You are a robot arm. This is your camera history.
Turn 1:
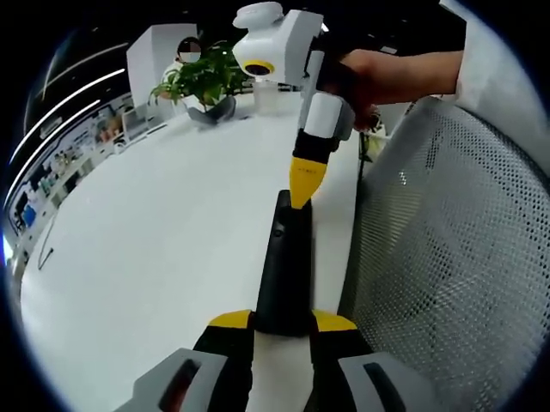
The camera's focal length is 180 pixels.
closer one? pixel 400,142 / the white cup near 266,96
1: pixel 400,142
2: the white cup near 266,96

1

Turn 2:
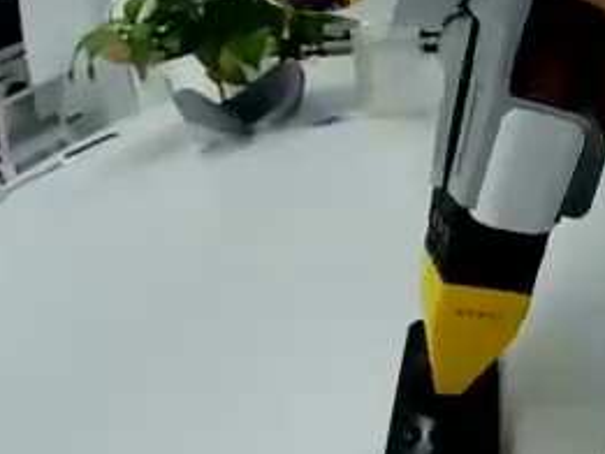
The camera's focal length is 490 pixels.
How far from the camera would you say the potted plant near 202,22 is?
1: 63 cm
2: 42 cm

1

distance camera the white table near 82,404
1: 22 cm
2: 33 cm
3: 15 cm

1

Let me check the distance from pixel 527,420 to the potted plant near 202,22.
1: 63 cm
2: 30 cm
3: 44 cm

1

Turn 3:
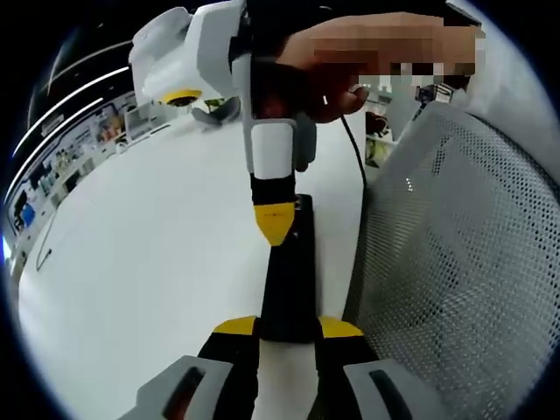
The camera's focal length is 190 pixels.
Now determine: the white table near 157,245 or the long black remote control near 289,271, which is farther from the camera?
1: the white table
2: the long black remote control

1

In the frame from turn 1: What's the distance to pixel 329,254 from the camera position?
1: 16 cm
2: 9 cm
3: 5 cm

1

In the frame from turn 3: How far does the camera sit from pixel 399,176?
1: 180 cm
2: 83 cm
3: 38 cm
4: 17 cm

4

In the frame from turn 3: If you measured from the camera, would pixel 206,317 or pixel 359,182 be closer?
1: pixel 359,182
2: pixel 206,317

2

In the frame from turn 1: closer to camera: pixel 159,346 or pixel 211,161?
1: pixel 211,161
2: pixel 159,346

2

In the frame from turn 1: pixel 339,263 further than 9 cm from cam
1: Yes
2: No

1

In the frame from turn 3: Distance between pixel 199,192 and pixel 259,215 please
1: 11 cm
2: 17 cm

2

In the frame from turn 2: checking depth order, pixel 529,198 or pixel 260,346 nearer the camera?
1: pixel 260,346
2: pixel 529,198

2

